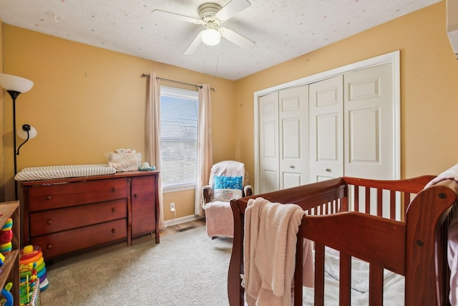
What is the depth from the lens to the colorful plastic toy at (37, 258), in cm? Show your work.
Edges: (32, 245), (40, 291)
True size across the line of sight: about 36.8 cm
Size in the image = sqrt((40 - 32)^2 + (291 - 245)^2) = 47 px
Focal length: about 210 px
Distance = focal length * true size / size in the image = 210 * 36.8 / 47 = 164.4 cm
